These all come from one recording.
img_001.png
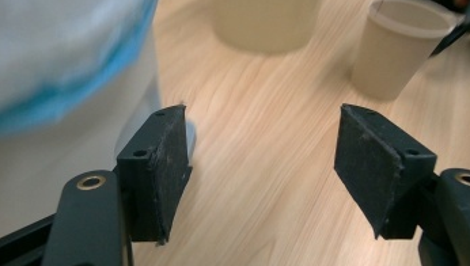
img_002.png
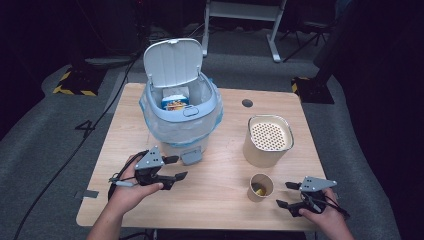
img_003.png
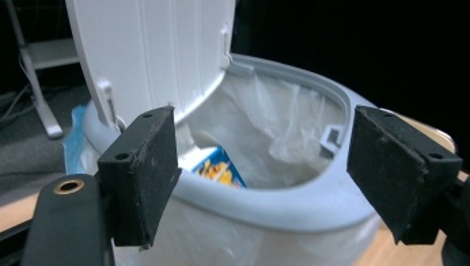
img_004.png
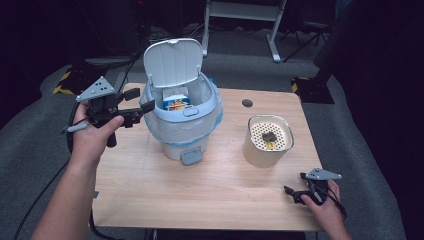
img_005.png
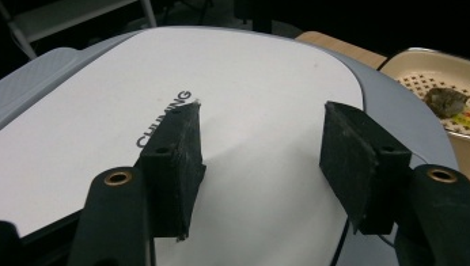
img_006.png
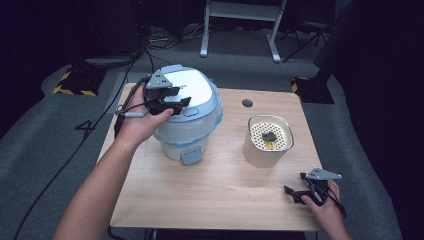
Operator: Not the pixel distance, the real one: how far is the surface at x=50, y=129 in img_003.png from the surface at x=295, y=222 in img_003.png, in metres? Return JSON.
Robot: {"value_m": 1.73}
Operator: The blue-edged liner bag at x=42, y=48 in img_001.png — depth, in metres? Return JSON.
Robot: {"value_m": 0.09}
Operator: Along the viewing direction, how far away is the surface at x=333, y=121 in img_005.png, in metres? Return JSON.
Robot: {"value_m": 0.08}
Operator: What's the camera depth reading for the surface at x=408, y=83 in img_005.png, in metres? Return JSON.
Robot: {"value_m": 0.36}
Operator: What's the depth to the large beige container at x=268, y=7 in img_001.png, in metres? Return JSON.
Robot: {"value_m": 0.31}
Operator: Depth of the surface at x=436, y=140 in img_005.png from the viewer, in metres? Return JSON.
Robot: {"value_m": 0.11}
